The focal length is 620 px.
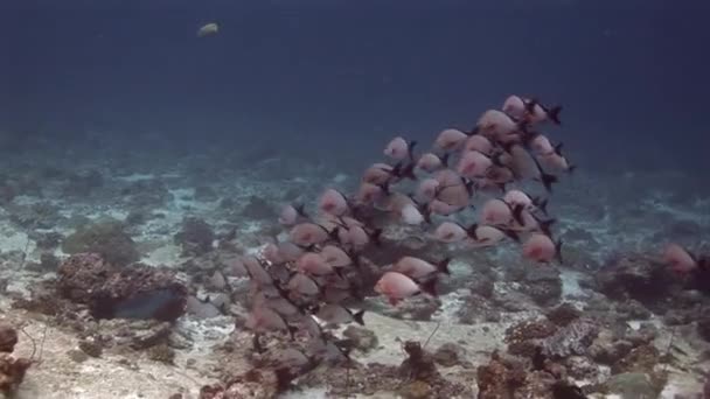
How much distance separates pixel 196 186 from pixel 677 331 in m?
19.3

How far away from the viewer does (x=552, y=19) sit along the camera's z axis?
7775 centimetres

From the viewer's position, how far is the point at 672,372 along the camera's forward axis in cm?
908

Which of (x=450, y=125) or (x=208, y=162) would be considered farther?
(x=450, y=125)

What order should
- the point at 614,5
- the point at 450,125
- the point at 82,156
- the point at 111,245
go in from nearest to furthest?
the point at 111,245 → the point at 82,156 → the point at 614,5 → the point at 450,125

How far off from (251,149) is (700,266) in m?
33.9

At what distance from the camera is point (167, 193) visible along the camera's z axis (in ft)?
77.2

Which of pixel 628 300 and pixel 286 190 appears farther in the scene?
pixel 286 190

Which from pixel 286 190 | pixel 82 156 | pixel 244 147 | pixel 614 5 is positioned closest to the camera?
pixel 286 190

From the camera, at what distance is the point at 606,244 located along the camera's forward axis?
2062 cm

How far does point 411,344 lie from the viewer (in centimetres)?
835

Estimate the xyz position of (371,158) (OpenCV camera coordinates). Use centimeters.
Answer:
(114, -279, 4162)

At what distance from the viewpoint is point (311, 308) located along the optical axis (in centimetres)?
755

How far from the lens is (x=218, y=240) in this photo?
16281mm

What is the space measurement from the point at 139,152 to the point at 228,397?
31.9m

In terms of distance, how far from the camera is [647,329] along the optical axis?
11.3 m

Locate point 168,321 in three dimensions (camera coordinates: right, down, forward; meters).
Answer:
(-2.96, 1.94, 9.83)

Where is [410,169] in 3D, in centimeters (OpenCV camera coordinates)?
(73, -39, 818)

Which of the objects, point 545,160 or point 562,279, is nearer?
point 545,160

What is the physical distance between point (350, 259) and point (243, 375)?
190 cm

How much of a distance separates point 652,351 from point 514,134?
13.7ft

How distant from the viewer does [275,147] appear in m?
41.2

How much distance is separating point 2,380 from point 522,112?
6.67 metres
